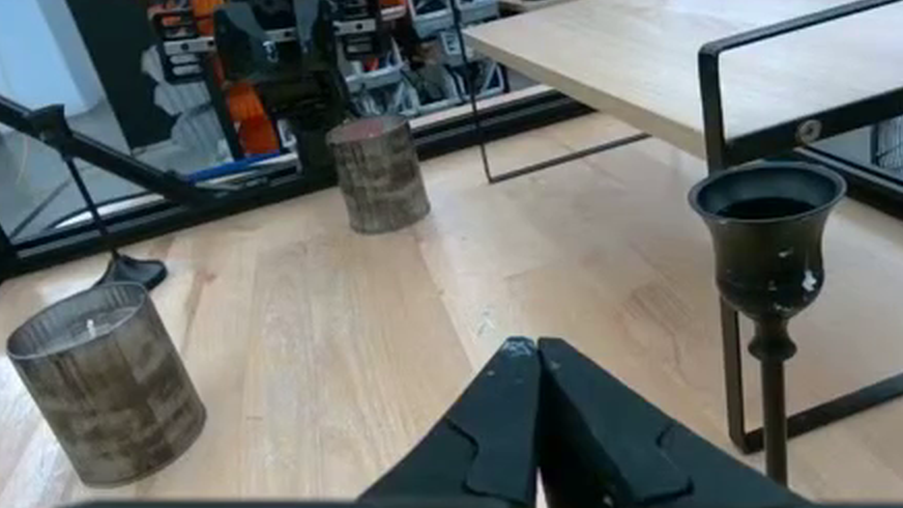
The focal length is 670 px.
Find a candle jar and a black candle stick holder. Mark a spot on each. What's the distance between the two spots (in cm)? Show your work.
Candle jar: at (92, 351), depth ≈ 33.8 cm
Black candle stick holder: at (740, 193), depth ≈ 14.8 cm
Difference in the image plane ≈ 26.1 cm
Depth difference = 33.8 - 14.8 = 19.0 cm
Distance = √(difference in the image plane² + depth difference²) = √(26.1² + 19.0²) = 32.3 cm
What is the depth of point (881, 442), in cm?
28.8
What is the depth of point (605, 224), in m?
0.53
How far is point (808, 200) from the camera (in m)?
0.14
